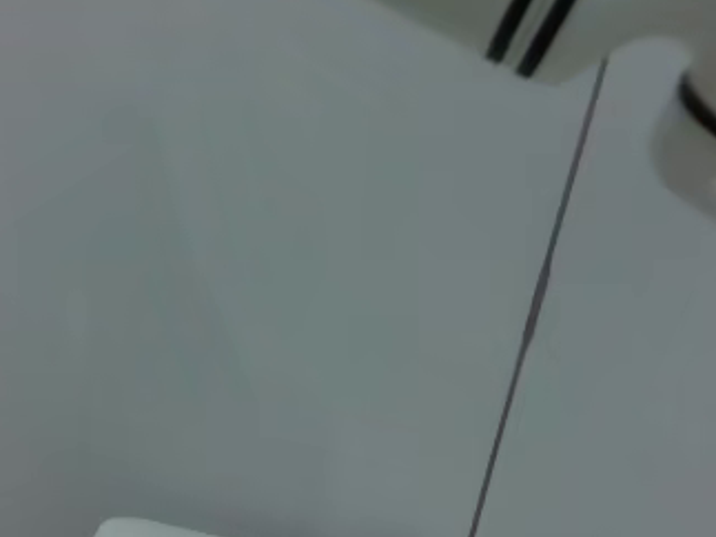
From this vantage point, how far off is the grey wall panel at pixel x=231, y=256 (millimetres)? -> 784 mm
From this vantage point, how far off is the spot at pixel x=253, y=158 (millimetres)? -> 776 mm
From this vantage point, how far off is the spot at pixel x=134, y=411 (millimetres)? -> 797 mm
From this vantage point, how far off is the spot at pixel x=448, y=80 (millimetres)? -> 770 mm
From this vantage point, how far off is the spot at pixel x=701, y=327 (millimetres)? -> 797 mm
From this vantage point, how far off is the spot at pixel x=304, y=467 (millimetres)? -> 803 mm
